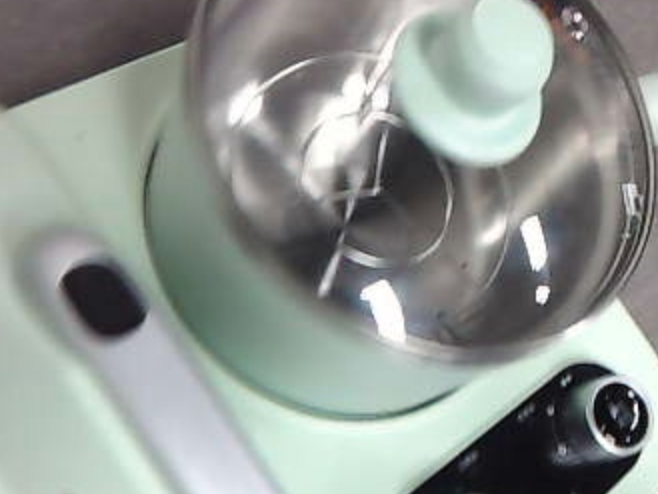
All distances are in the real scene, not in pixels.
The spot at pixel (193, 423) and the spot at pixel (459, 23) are 13 cm apart.
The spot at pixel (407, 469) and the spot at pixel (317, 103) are 14 cm apart.
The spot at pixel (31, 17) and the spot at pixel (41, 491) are 23 cm apart.
